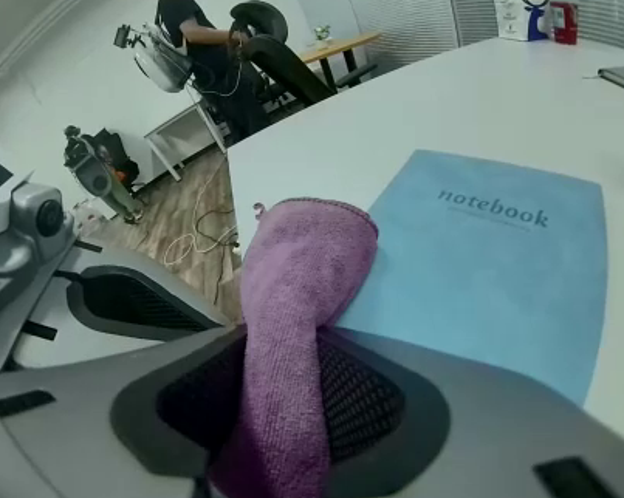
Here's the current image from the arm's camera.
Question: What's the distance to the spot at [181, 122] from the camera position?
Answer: 2.817 metres from the camera.

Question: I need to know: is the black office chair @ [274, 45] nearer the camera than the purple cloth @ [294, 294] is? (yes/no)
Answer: No

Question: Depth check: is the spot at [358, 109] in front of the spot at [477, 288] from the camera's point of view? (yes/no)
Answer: No

